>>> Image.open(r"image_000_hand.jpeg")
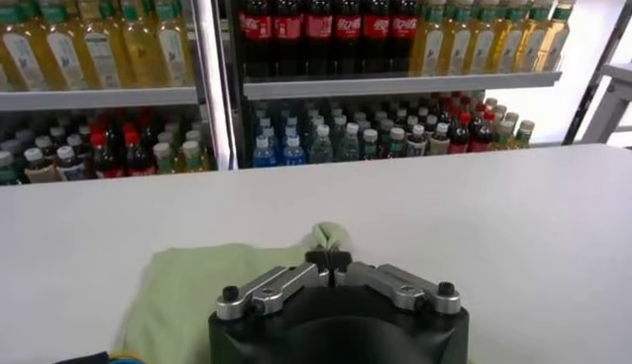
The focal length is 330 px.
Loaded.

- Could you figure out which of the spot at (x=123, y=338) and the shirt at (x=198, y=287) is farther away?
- The shirt at (x=198, y=287) is the more distant one.
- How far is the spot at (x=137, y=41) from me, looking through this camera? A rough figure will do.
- About 71 centimetres from the camera.
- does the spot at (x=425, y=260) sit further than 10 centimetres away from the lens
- Yes.
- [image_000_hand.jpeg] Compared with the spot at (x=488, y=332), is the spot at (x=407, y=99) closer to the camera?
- No.
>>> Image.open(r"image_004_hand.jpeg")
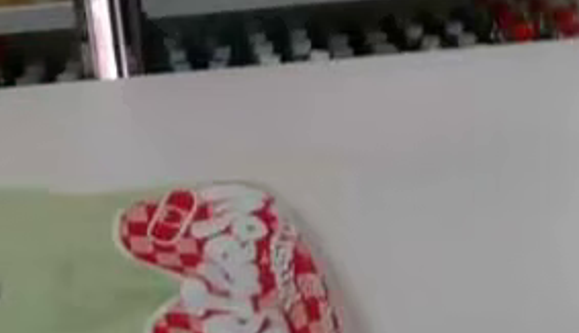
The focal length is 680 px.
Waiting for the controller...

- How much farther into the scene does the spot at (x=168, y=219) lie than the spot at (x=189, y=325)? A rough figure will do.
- Around 6 centimetres deeper.
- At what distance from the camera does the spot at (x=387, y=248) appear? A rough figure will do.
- It's about 36 centimetres away.
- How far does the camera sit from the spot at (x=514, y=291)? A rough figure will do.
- Its depth is about 33 centimetres.
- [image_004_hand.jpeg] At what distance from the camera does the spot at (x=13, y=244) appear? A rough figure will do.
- About 33 centimetres from the camera.
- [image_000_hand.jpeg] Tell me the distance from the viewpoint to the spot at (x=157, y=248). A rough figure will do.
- 23 centimetres or so.
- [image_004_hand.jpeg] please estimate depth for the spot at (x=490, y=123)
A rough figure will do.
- I'd say 49 centimetres.
